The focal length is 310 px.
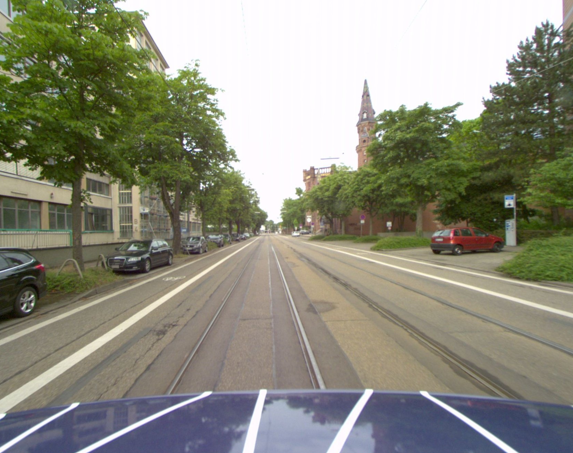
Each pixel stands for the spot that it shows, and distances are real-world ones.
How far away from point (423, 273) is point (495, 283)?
2.45 meters

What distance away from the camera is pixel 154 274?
13.3 meters

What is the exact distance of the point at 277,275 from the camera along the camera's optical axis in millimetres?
11469

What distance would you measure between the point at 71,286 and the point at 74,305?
1039 millimetres

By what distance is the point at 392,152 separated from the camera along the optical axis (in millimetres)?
22617

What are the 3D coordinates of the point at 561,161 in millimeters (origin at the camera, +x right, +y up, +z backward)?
(14414, 3392, -17777)

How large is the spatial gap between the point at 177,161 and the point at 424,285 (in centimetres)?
1737

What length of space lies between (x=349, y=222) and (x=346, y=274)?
4839cm

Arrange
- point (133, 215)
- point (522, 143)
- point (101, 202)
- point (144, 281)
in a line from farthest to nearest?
1. point (133, 215)
2. point (101, 202)
3. point (522, 143)
4. point (144, 281)

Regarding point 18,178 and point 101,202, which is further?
point 101,202

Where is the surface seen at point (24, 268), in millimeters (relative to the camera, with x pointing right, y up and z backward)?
(-5744, -922, -6410)

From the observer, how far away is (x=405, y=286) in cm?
891

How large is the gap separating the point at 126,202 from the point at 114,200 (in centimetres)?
392

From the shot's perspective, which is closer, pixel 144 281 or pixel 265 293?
pixel 265 293

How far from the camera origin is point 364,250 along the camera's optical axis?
24.2 metres

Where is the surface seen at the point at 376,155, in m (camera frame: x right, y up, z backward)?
(7.01, 5.56, -25.49)

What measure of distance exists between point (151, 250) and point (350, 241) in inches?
1145

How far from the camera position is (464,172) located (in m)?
23.8

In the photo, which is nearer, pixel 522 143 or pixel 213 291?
pixel 213 291

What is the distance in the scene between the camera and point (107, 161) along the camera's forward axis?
36.0 ft

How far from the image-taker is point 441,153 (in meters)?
22.8

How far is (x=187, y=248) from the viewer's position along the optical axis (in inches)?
914

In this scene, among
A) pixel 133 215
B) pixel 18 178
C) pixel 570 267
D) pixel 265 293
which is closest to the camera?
pixel 265 293
